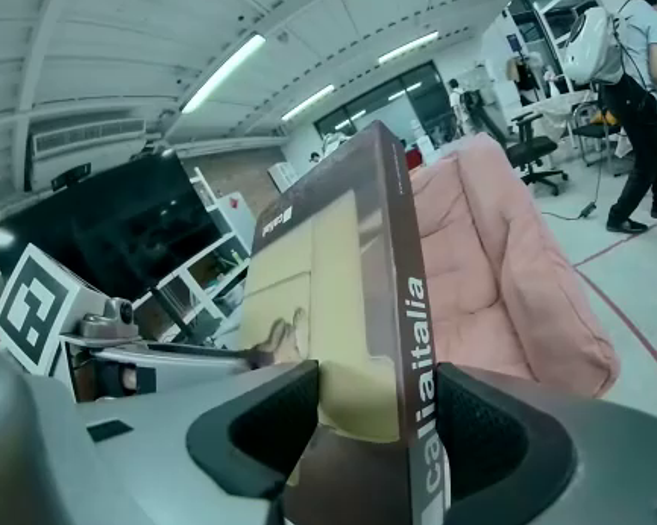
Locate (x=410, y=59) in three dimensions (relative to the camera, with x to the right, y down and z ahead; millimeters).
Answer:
(1579, -4418, 3728)

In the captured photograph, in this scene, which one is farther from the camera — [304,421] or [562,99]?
[562,99]

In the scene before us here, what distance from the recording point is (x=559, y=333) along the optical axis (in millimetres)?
239

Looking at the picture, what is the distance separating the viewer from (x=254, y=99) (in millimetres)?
3469

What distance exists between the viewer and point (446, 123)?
13.399 feet

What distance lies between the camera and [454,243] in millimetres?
633

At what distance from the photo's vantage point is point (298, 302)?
0.126m

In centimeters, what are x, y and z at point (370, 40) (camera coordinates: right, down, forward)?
(53.4, -374.3, 287.0)

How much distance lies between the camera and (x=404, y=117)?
13.944ft

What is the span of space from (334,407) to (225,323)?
2504 millimetres

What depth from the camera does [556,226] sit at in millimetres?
1130

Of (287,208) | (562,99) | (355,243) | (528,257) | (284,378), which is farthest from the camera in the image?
(562,99)

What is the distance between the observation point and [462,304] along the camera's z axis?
0.593m

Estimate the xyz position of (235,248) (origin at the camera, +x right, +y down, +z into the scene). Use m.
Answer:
(-1.237, -0.184, 3.048)

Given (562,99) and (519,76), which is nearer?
(562,99)

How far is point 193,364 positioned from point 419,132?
17.855 feet

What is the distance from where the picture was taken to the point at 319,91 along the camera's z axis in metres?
3.741

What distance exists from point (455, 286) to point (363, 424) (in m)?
0.650

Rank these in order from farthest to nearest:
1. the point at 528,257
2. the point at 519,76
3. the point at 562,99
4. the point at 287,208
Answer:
1. the point at 519,76
2. the point at 562,99
3. the point at 528,257
4. the point at 287,208

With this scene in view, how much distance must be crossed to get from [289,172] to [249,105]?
71.61 inches

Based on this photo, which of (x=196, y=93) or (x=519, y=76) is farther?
(x=519, y=76)

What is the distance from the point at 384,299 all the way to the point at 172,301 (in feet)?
9.909

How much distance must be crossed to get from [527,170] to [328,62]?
11.966 ft
